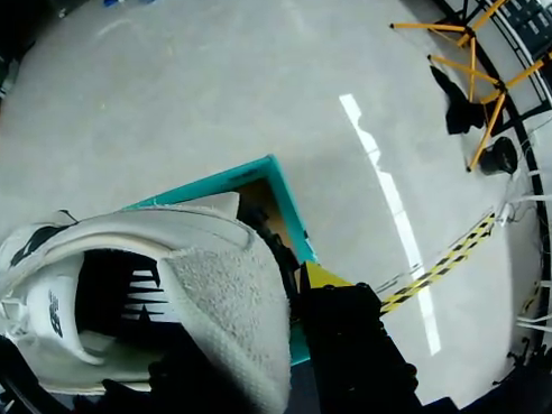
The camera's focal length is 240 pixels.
Estimate depth: pixel (420, 16).
roughly 1.37 metres

i need the depth for pixel (438, 192)
roughly 1.27 metres

distance from camera to pixel (283, 145)?
roughly 1.22 metres

Based on this photo, what's the distance between pixel (251, 28) and pixel (283, 145)?
roughly 0.88 metres

what is distance of pixel (431, 58) to the camera
roughly 1.34 metres

depth from camera for pixel (331, 166)
roughly 1.23 metres

